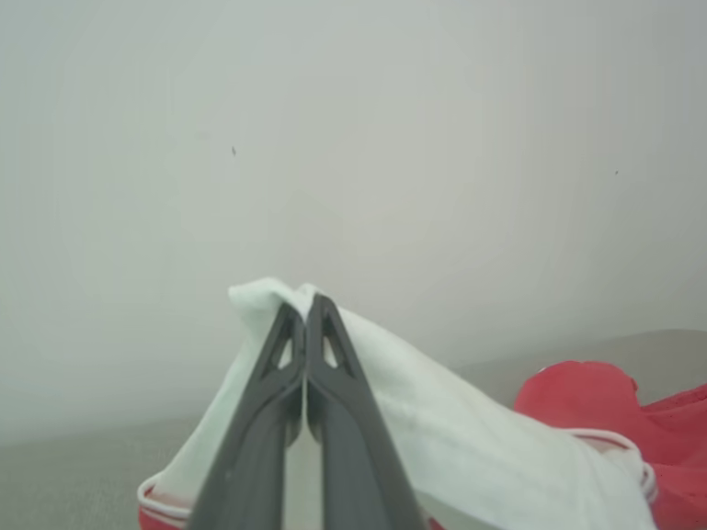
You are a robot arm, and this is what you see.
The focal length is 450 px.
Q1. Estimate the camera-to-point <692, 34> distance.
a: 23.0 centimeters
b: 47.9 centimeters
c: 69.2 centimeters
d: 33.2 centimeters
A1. c: 69.2 centimeters

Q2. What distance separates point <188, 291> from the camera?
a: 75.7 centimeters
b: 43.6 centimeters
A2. b: 43.6 centimeters

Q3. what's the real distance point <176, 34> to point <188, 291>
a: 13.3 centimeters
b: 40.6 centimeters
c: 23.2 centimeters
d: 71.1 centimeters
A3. c: 23.2 centimeters

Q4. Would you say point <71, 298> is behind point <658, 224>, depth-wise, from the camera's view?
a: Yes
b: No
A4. b: No

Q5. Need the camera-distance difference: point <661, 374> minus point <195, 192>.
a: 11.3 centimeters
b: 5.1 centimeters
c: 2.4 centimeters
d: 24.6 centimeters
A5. a: 11.3 centimeters

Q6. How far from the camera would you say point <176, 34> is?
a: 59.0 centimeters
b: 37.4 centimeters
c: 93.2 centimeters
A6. b: 37.4 centimeters

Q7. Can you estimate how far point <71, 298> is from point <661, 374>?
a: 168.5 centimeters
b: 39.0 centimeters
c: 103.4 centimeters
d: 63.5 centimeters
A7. d: 63.5 centimeters

